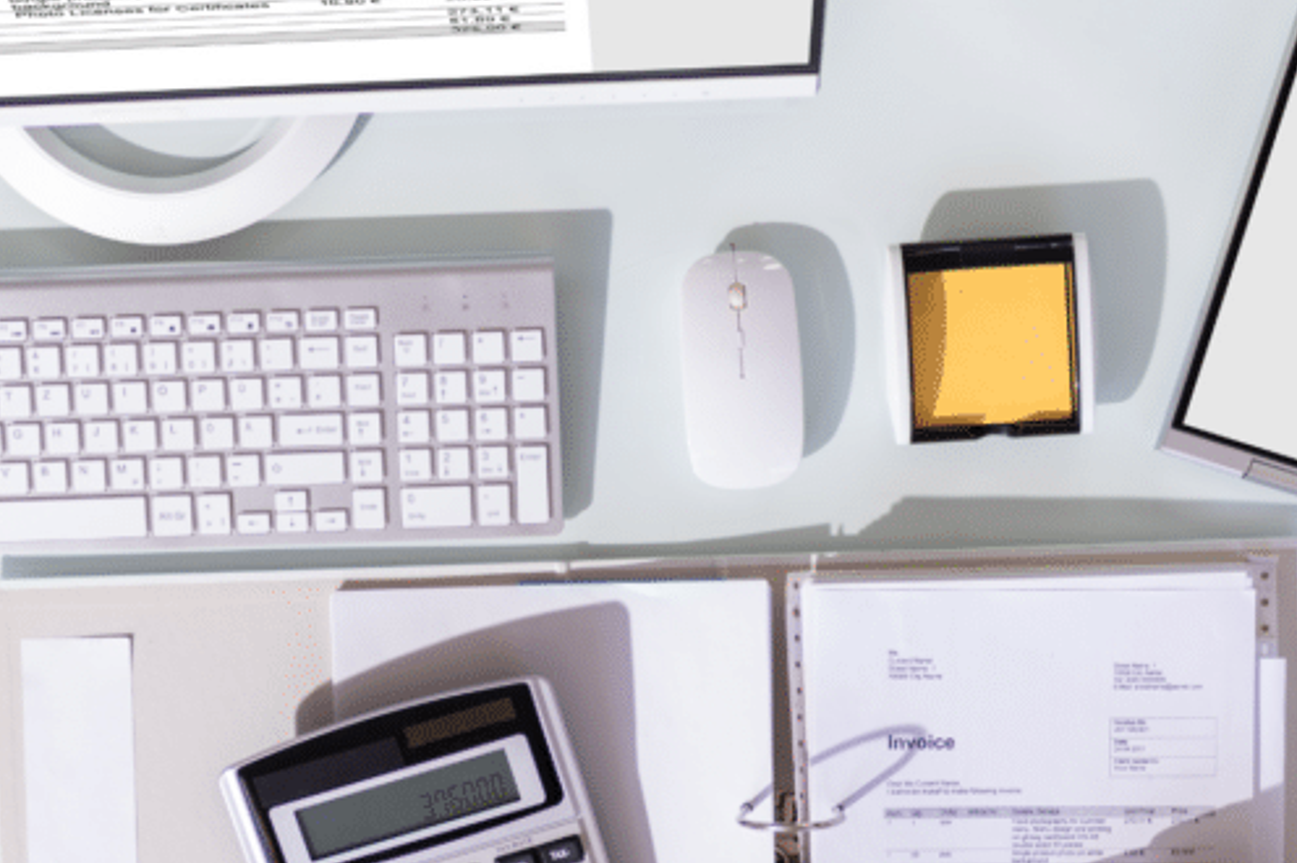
Query: Calculate the distance from the white keyboard @ column 176, row 409 to the open binder page @ column 1015, row 801. Measure in centimetres. Digits only.
Result: 42
Query: Give me the direct distance from the monitor stand @ column 166, row 192 to the point at column 1151, row 220. Measure in centimetres. Digits only.
Result: 44
Query: How far apart are the point at column 16, row 644 and the point at column 330, row 200 in real space, point to point in centimetres? Digits only.
Result: 25
Query: Check whether the distance from the camera to the point at column 16, row 644 is below 200 centimeters. Return a boolean.
Result: true
Query: The white keyboard — depth in centimetres? Digits only.
Result: 87
Query: What's the distance to the monitor stand from the camera position in centimetres? Digits only.
Result: 87
Query: What's the range from the camera to the open binder page @ column 1015, row 801 in centimetres? Digits only.
Result: 87
